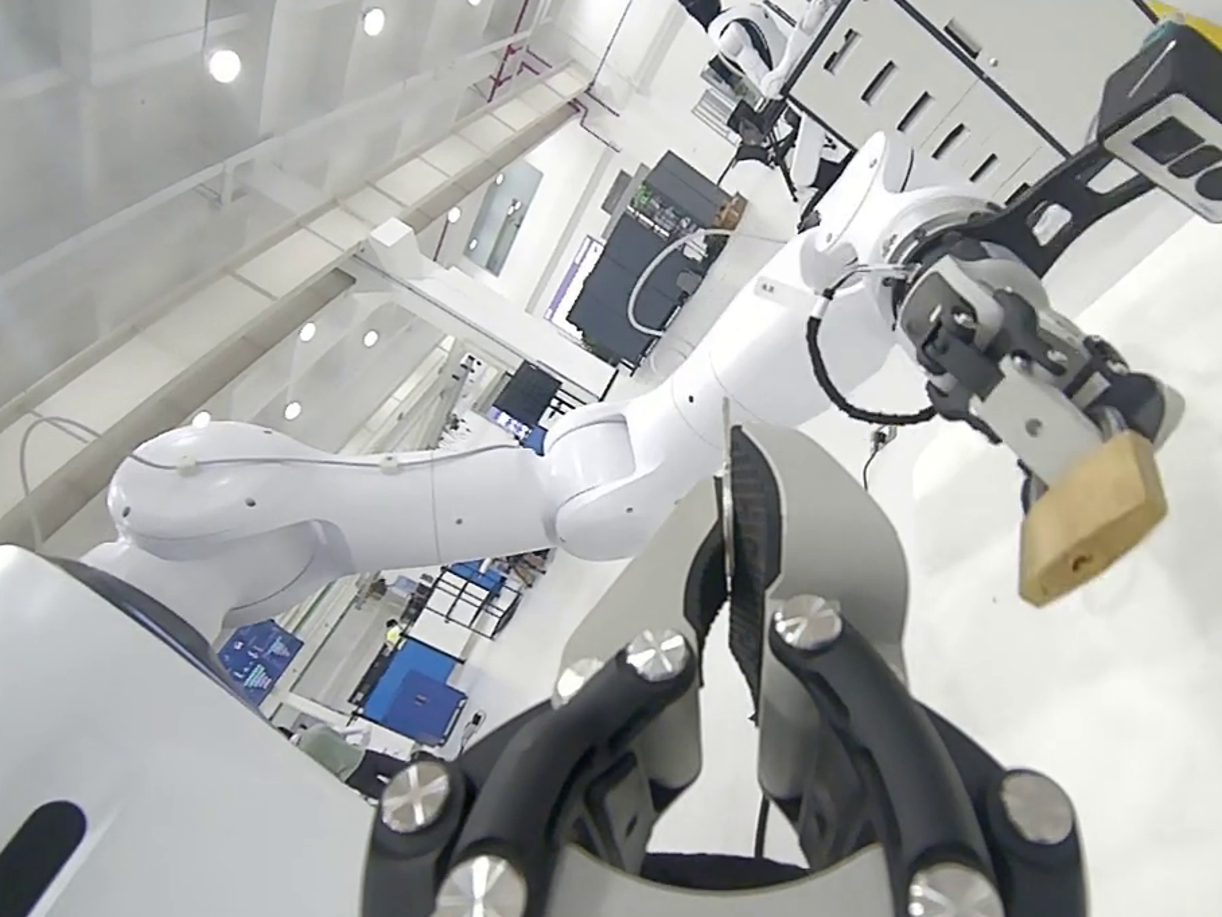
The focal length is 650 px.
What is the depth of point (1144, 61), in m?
0.208
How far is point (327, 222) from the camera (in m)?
4.544
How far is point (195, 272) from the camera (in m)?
3.928
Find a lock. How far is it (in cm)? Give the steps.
Position in the image: (1097, 512)
Endpoints: (1020, 574), (1156, 462)
Size in the image = √((1156 - 1020)² + (574 - 462)²) = 176 px
Actual size ≈ 4.7 cm
Depth = focal length × actual size / size in the image = 650 × 4.7 / 176 = 17.4 cm
